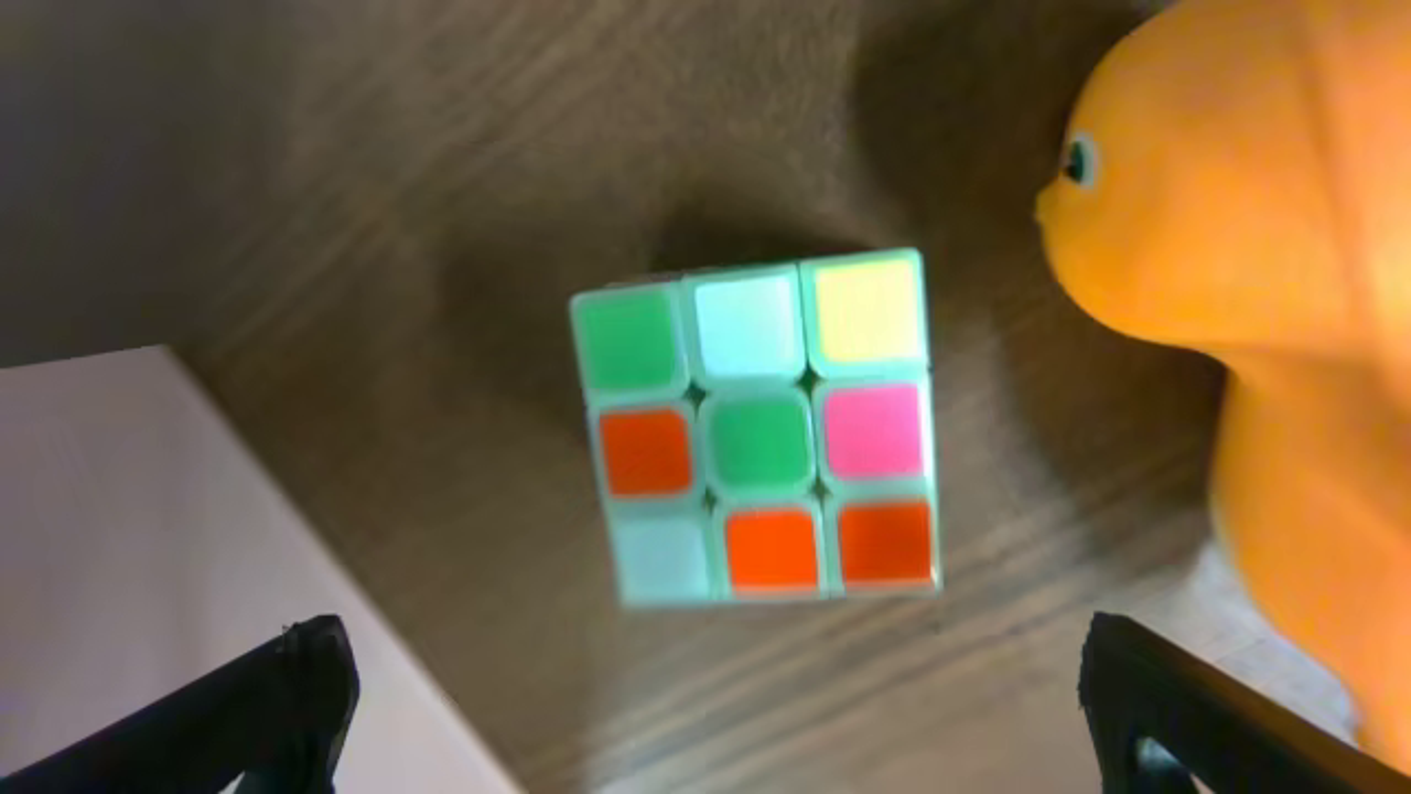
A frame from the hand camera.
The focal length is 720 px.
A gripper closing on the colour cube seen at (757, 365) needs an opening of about 0.057 metres.
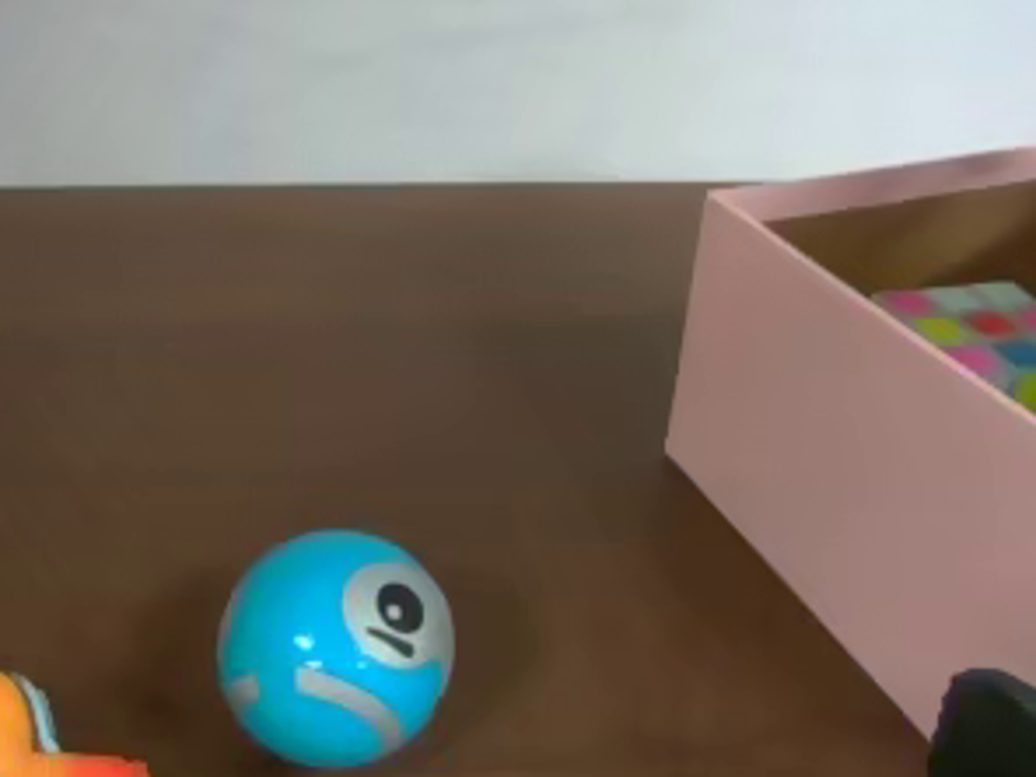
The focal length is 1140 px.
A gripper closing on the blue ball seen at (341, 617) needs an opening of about 0.056 metres.
